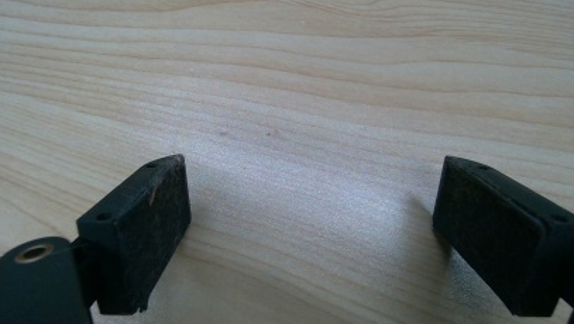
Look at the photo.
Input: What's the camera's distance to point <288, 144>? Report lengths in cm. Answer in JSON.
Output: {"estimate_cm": 11.3}
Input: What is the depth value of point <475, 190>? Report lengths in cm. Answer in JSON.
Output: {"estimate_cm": 7.3}
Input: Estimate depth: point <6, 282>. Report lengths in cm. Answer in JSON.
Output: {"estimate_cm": 5.0}
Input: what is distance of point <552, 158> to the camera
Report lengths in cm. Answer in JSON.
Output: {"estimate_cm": 11.2}
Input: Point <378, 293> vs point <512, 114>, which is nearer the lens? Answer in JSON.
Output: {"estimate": "point <378, 293>"}
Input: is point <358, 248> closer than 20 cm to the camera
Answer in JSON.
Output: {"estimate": true}
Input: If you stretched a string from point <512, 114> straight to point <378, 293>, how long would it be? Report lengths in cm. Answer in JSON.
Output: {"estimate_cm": 9.1}
